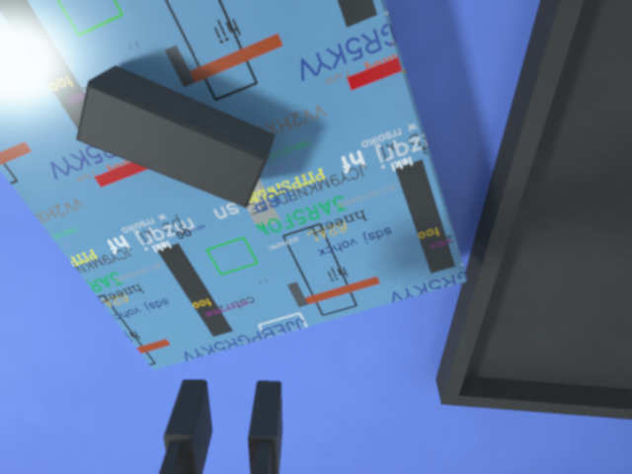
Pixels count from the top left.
Verify: pixel (134, 425) has smaller depth from the camera than pixel (416, 112). Reply YES or NO.
Answer: NO
Verify: the block @ (174, 134) has smaller depth from the camera than the book @ (311, 200). Reply YES or NO.
Answer: YES
Verify: pixel (246, 456) has smaller depth from the camera than pixel (174, 318). Reply YES or NO.
Answer: NO
Verify: pixel (630, 28) has smaller depth from the camera than pixel (574, 420). Reply YES or NO.
Answer: YES
